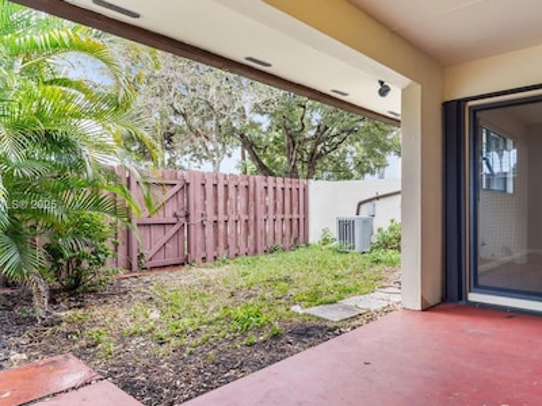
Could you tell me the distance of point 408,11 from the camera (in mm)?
2941

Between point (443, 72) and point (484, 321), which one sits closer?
point (484, 321)

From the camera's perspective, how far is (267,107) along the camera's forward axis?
33.2 feet

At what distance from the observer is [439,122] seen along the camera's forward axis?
4012 mm

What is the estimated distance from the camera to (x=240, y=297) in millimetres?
4431

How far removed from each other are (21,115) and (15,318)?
185 centimetres

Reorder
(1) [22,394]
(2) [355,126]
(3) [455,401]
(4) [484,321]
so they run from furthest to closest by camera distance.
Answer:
(2) [355,126], (4) [484,321], (1) [22,394], (3) [455,401]

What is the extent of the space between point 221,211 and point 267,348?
435cm

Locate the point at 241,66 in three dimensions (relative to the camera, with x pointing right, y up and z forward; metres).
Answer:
(-0.27, 1.38, 3.97)

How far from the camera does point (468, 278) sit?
3901 mm

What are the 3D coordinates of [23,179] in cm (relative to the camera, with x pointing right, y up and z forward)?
(-199, 19, 342)

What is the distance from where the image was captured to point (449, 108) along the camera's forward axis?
399 cm

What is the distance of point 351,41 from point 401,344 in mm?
2366

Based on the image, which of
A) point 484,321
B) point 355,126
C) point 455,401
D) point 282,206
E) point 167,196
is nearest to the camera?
point 455,401

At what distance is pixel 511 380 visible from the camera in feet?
7.10

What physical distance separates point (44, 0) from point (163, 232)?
3998 millimetres

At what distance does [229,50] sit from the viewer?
3657mm

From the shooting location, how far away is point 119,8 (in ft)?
9.83

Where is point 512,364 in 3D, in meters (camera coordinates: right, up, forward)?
(1.63, -1.09, 2.39)

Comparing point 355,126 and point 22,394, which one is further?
point 355,126

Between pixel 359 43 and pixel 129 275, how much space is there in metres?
4.49

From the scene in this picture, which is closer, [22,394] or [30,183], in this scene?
[22,394]

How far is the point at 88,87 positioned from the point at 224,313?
2.43m
